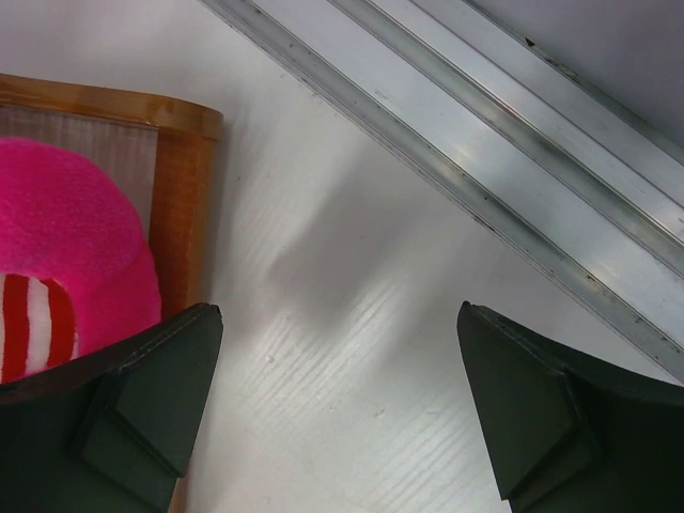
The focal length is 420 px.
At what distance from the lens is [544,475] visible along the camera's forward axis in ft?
0.29

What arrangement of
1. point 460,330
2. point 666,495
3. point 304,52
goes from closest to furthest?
1. point 666,495
2. point 460,330
3. point 304,52

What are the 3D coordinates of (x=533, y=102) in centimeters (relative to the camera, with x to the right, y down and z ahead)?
(7.3, -5.8, 15.7)

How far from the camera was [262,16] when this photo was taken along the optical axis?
0.18 meters

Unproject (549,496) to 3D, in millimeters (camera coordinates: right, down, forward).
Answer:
(43, 49, 85)

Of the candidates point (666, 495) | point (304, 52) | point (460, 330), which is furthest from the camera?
point (304, 52)

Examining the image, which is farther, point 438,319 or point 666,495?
point 438,319

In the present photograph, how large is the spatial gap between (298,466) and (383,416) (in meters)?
0.05

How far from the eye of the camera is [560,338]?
6.10 inches

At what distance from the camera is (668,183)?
0.491 ft

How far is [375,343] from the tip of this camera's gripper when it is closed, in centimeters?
3.6

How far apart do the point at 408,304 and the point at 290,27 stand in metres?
0.13

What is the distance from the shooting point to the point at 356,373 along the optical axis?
178 millimetres

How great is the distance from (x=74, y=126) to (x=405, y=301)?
16.4 centimetres

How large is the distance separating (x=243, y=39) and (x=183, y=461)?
15.9 cm

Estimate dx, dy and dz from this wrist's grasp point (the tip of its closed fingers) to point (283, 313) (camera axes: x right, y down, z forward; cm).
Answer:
(-2.2, 0.7, 3.4)

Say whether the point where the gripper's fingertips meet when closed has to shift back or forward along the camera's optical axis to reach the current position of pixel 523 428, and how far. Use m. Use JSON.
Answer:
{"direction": "back", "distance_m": 0.052}

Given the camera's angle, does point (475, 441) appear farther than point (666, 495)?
Yes

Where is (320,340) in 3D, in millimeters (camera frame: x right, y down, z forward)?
(-8, 37, 181)

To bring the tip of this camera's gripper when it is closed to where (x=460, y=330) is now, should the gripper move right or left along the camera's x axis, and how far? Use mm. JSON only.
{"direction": "right", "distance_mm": 46}

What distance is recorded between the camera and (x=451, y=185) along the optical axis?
16.2 cm

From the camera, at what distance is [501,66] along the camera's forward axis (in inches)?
6.36

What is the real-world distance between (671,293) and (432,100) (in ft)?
0.37

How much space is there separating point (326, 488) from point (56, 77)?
23.1cm

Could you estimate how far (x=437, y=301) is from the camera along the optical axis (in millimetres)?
166

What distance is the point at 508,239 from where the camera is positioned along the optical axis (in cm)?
15.8

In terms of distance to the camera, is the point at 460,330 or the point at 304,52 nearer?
the point at 460,330
